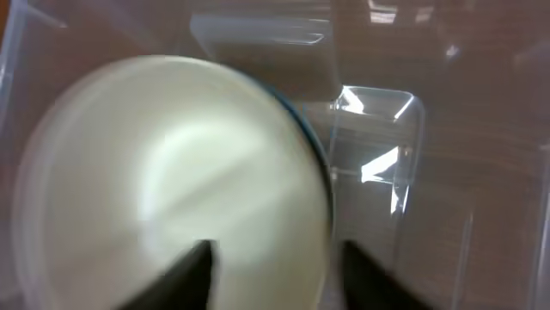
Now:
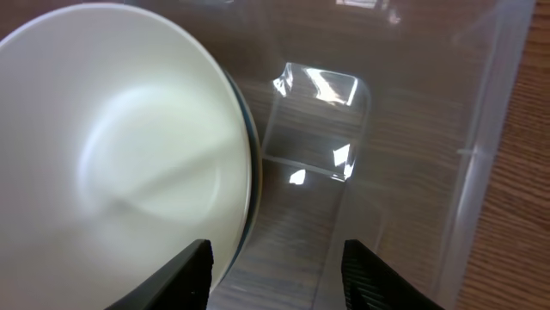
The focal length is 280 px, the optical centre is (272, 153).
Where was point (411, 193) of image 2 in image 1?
[471, 193]
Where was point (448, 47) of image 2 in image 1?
[491, 59]
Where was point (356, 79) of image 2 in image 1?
[409, 95]
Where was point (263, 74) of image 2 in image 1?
[321, 97]
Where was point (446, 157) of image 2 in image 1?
[502, 157]
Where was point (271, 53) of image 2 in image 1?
[327, 78]
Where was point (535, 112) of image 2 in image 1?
out of view
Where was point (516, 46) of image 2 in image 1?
out of view
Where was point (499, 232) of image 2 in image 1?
out of view
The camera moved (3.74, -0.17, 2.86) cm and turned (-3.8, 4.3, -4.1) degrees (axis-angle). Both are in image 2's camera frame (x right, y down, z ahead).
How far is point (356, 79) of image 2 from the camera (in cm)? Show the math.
Match in image 1: (409, 95)
Lens distortion: small
With the camera's turn undone = (409, 95) rotated by (3.8, -4.3, 4.1) degrees = (390, 87)
Disparity in x = 390 − 356 = 34 px
Pixels from centre = 390 − 272 = 118 px
Depth = (focal length × move right − pixels from centre × move ahead) ÷ disparity = (280 × 3.74 − 118 × 2.86) ÷ 34 = (1047.2 − 337.48) ÷ 34 = 709.72 ÷ 34 = 20.9 cm
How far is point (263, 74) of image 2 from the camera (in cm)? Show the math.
Match in image 1: (321, 97)
Lens distortion: small
With the camera's turn undone = (321, 97) rotated by (3.8, -4.3, 4.1) degrees = (305, 81)
Disparity in x = 305 − 263 = 42 px
Pixels from centre = 305 − 272 = 33 px
Depth = (focal length × move right − pixels from centre × move ahead) ÷ disparity = (280 × 3.74 − 33 × 2.86) ÷ 42 = (1047.2 − 94.38) ÷ 42 = 952.82 ÷ 42 = 22.7 cm
